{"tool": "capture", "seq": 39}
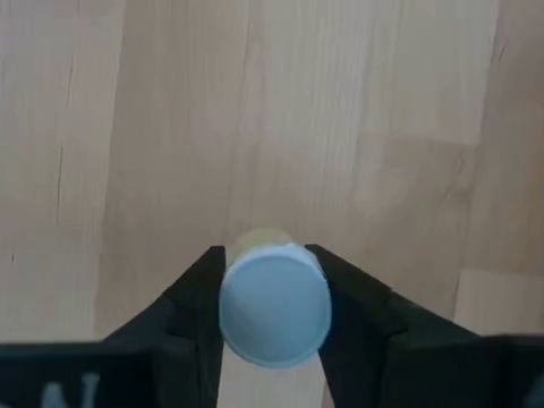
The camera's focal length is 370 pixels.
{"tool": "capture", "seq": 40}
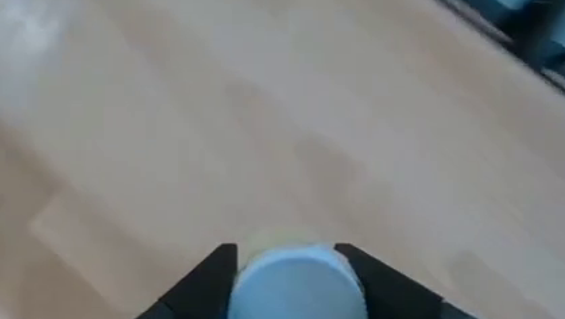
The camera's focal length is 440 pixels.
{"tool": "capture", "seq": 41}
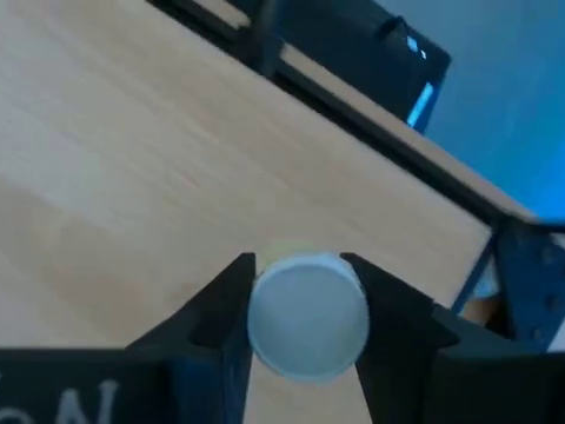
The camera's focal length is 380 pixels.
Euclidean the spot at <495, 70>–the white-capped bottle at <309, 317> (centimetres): 142.2
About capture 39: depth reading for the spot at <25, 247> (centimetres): 13.4
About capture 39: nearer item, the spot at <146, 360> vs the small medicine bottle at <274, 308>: spot at <146, 360>
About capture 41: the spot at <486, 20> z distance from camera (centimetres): 122.3
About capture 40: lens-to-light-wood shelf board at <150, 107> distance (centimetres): 22.2
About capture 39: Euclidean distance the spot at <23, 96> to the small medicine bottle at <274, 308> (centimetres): 12.6
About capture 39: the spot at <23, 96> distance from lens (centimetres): 13.1
